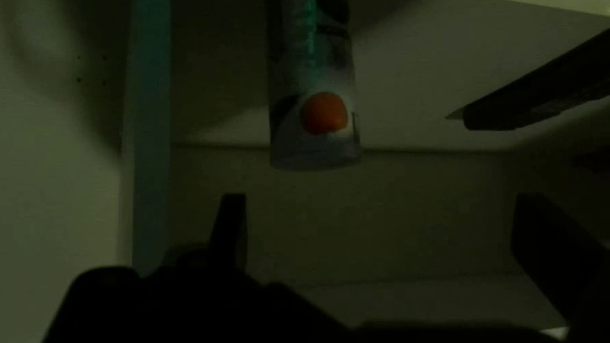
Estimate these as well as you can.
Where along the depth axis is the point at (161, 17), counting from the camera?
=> About 197 millimetres.
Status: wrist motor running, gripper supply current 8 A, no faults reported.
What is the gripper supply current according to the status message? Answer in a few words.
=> 8 A
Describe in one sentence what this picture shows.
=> A dimly lit view of a can-like cylinder in front of pale, shelf-like surfaces, with dark gripper parts along the lower edge.
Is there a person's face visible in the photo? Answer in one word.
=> No
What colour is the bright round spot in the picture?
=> Orange-red
